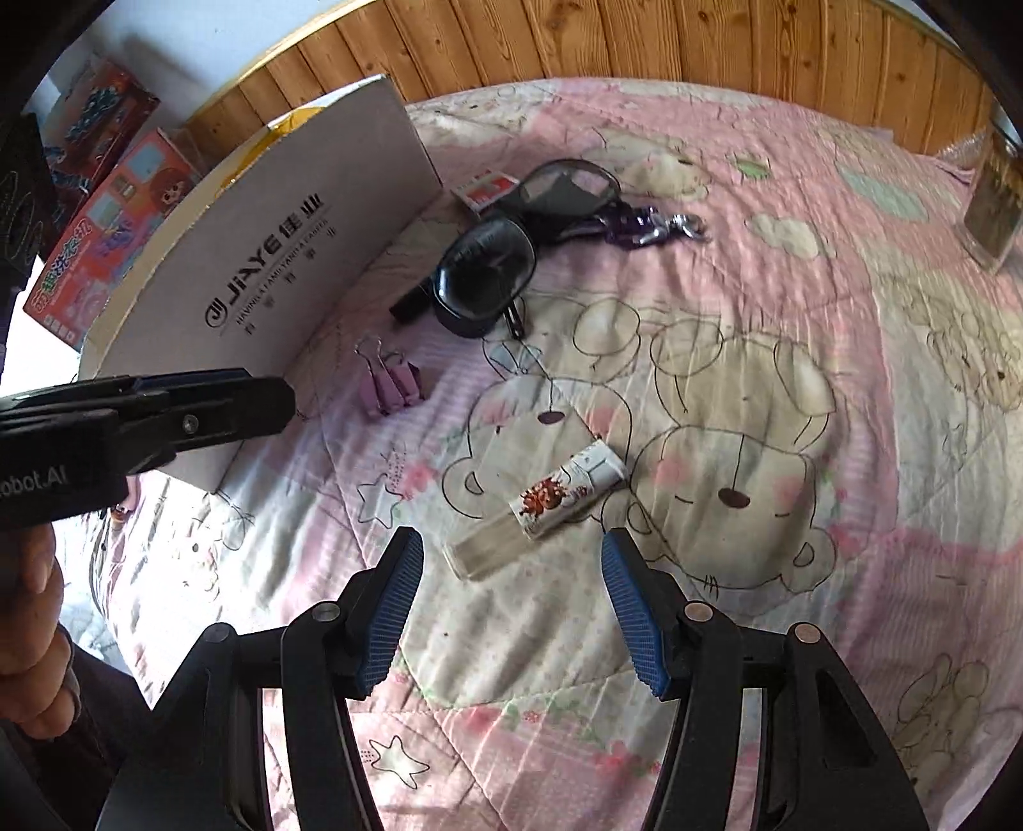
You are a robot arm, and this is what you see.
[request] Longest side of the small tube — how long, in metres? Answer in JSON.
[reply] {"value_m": 0.047}
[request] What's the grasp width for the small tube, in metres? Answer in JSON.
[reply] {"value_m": 0.020}
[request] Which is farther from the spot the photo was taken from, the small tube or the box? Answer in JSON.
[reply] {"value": "box"}
